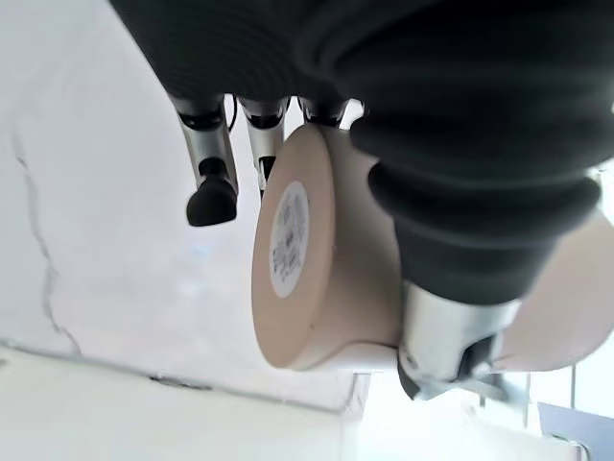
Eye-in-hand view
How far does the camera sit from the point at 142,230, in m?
about 0.567 meters
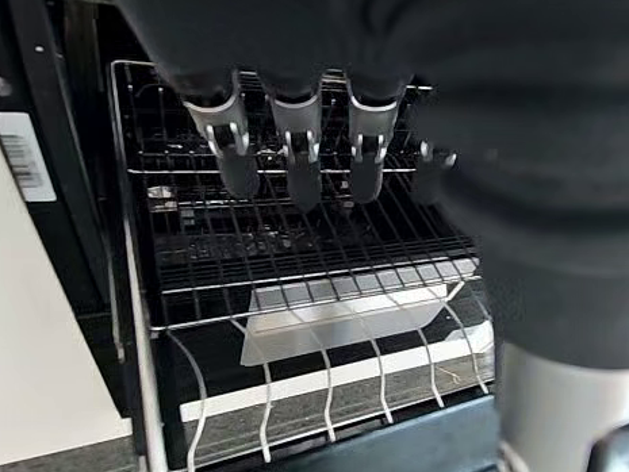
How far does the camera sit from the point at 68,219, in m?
about 0.299 meters
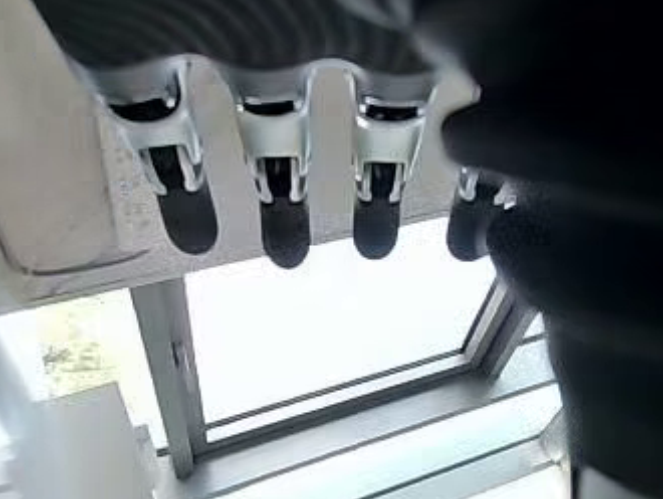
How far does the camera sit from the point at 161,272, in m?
about 0.948 meters
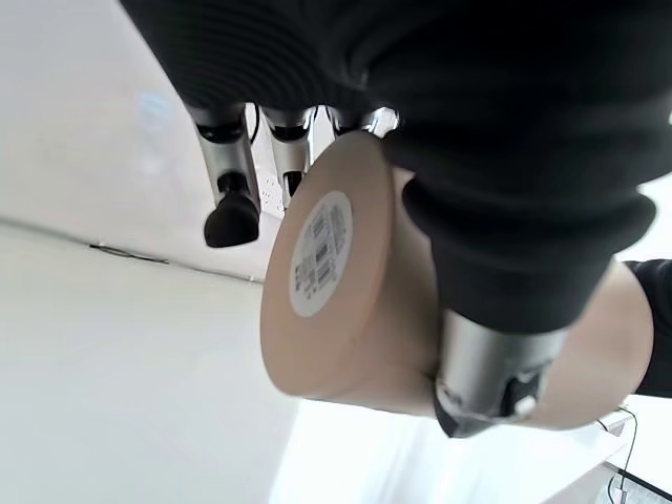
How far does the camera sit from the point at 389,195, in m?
about 0.084 meters
